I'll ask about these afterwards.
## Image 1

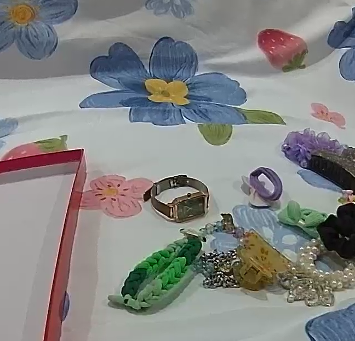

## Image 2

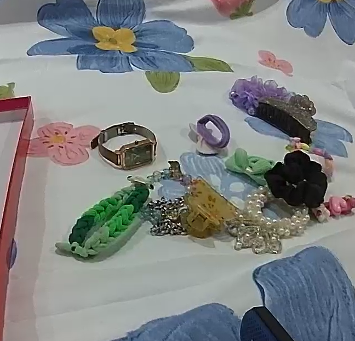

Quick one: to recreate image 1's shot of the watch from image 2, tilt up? Yes
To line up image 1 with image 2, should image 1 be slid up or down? Up
